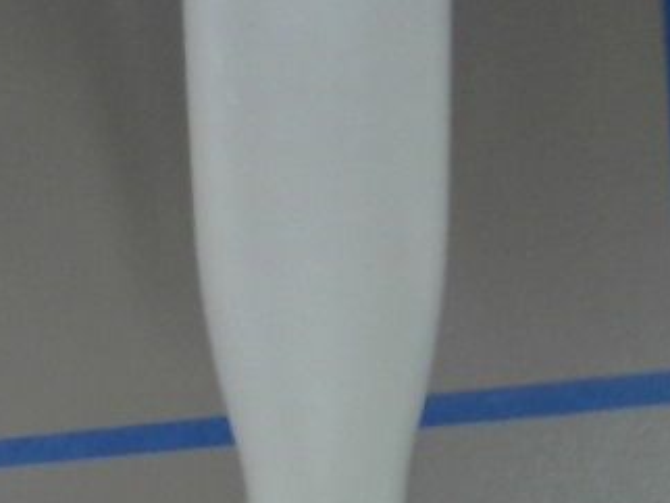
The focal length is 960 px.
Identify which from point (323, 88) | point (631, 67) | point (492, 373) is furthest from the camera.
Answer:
point (492, 373)

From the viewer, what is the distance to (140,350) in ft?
0.96

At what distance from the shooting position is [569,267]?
10.78 inches

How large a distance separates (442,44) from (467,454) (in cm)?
18.7

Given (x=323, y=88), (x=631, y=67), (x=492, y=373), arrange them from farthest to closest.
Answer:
(x=492, y=373) → (x=631, y=67) → (x=323, y=88)

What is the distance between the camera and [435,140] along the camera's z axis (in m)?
0.12

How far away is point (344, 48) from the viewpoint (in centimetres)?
11.6

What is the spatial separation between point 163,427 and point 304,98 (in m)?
0.20

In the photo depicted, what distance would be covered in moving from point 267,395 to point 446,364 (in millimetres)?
169

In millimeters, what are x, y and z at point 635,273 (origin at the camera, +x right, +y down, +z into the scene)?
(82, 6, 273)

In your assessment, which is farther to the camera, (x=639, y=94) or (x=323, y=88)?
(x=639, y=94)

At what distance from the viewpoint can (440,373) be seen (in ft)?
0.93

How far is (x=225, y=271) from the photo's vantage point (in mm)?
122

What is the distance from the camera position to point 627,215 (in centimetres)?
26.9

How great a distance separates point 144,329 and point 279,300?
18.0 cm

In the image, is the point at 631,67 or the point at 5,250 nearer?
the point at 631,67

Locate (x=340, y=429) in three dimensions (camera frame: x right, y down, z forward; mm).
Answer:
(1, 22, 118)

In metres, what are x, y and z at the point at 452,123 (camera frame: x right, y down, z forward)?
(0.031, -0.034, 0.268)

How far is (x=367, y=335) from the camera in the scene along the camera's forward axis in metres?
0.12

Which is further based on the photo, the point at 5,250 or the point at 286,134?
the point at 5,250

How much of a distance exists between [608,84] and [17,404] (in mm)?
199

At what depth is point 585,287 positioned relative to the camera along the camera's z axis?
0.901ft

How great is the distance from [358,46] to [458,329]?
174mm
